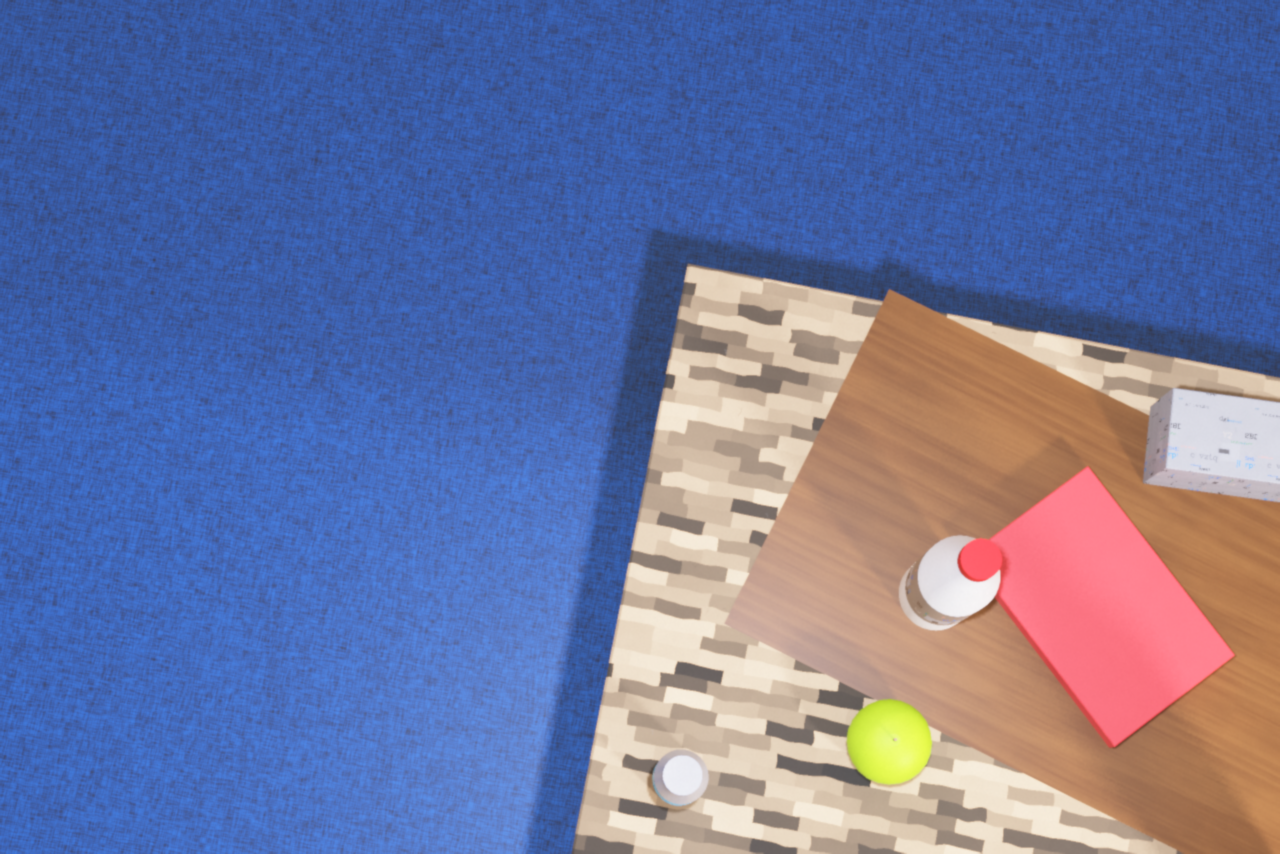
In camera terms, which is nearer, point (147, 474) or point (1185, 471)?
point (1185, 471)

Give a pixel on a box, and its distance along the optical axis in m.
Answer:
(1103, 608), 1.808 m

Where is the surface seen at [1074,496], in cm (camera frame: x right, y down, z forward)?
(35.9, 5.7, 182.5)

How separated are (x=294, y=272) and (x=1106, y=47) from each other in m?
0.986

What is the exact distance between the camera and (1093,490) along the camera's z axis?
182.6cm

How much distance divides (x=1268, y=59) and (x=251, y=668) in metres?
1.373

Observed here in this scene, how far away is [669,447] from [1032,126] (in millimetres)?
927

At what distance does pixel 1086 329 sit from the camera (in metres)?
2.538

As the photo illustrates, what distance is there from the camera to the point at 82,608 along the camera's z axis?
2.462 meters

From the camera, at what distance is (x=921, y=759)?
1.754 m

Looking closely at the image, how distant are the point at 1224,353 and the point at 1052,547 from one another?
81.2cm

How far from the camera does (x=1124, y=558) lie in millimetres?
1816

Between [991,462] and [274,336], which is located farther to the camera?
[274,336]

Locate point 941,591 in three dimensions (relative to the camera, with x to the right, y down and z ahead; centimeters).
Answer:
(22.8, 12.5, 167.4)

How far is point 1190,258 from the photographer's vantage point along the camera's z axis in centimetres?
255.5

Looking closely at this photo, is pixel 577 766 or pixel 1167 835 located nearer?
pixel 1167 835

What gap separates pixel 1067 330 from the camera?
2.537 meters

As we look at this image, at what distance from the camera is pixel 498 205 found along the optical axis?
255.5 cm
